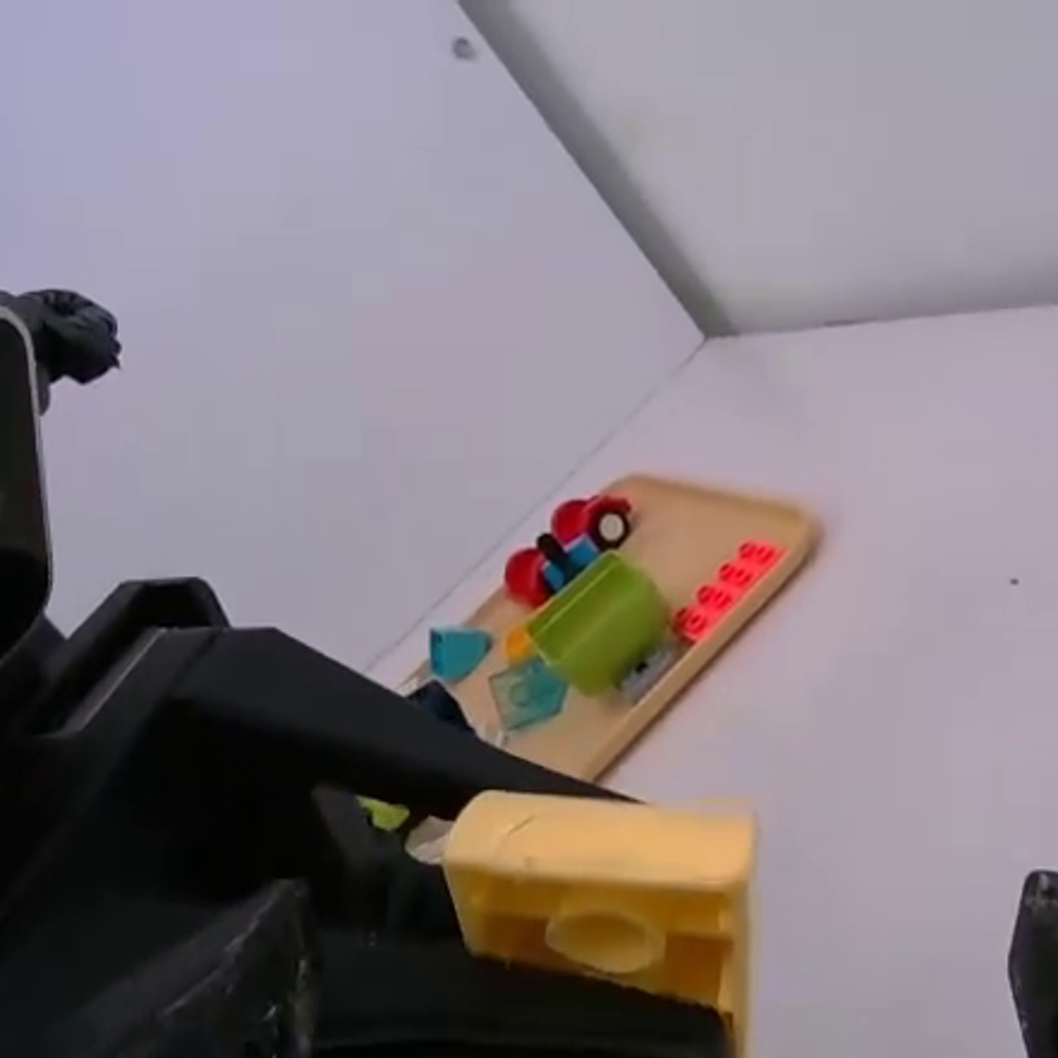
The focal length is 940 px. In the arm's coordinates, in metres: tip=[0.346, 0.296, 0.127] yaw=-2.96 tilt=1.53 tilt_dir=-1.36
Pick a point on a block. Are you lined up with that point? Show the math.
Block: pixel (618, 891)
Going straight down, the gripper lands at: (668, 929)
Offset right in the image ≈ -0.002 m
Offset up in the image ≈ 0.002 m
Image right, in the arm's axes = (cos(yaw), sin(yaw)) = (cos(-2.96), sin(-2.96)) = (-0.984, -0.181)
Image up, in the arm's axes = (-sin(yaw), cos(yaw)) = (0.181, -0.984)
Move = offset right × image right + offset up × image up = -0.002 × (-0.984, -0.181) + 0.002 × (0.181, -0.984) = (0.002, -0.002) m
Target = tip + move = (0.346, 0.296) + (0.002, -0.002) = (0.348, 0.294) m
Distance to move = √(0.002² + (-0.002)²) = 0.003 m
Lined up (within 0.02 m)? 0.003 < 0.02, so yes
